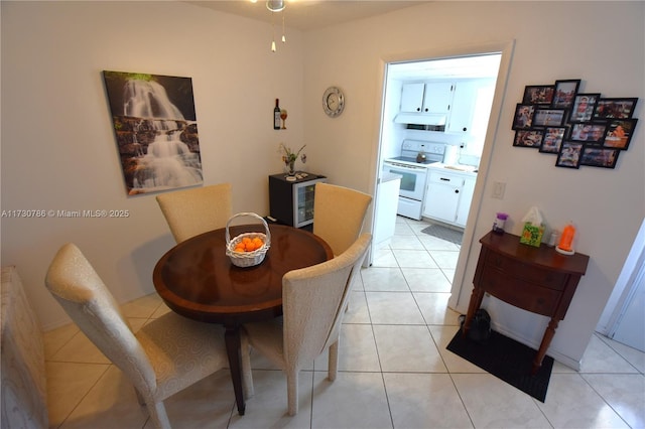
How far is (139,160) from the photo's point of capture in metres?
2.08

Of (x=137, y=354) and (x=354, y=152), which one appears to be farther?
(x=354, y=152)

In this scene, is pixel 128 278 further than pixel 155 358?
Yes

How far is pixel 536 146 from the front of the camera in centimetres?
168

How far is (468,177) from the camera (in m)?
3.67

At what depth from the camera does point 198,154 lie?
2.35m

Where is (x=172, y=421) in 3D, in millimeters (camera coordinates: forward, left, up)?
(1457, 807, -1117)

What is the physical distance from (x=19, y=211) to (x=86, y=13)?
52.7 inches

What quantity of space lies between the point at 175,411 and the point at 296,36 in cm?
323

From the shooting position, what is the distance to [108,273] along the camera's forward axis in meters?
2.18

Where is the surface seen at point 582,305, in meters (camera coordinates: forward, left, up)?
(1.71, -1.64, -0.58)

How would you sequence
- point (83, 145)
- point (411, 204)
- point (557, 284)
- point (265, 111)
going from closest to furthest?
point (557, 284) < point (83, 145) < point (265, 111) < point (411, 204)

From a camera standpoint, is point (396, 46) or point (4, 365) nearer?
point (4, 365)

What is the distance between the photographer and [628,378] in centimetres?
174

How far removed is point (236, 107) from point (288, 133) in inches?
25.7

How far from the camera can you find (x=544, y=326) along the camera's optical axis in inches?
74.2

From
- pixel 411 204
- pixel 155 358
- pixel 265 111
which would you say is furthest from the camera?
pixel 411 204

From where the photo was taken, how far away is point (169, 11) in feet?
6.55

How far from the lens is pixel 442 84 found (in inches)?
159

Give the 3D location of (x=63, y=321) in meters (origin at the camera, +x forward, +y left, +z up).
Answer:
(2.09, 2.00, -0.83)

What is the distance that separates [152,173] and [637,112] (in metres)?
3.07

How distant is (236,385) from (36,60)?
7.26ft

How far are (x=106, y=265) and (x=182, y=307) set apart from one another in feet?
4.80
